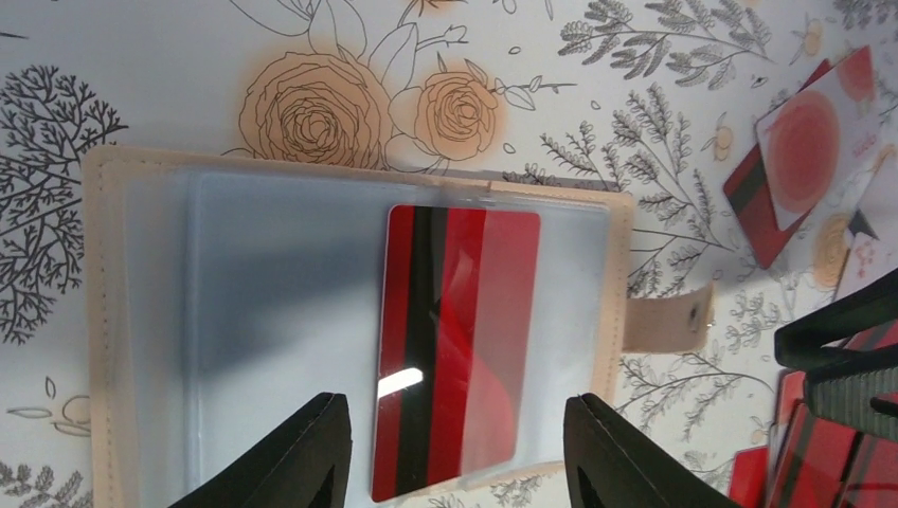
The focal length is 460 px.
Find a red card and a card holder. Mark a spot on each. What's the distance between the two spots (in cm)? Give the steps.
Red card: at (460, 274), depth ≈ 13.7 cm
Card holder: at (235, 248), depth ≈ 11.3 cm
Gap across the image ≈ 5.6 cm
Depth gap = 13.7 - 11.3 = 2.4 cm
Total distance = √(gap across the image² + depth gap²) = √(5.6² + 2.4²) = 6.1 cm
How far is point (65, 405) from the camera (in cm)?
10.9
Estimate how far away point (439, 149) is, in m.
0.137
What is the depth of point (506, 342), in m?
0.150
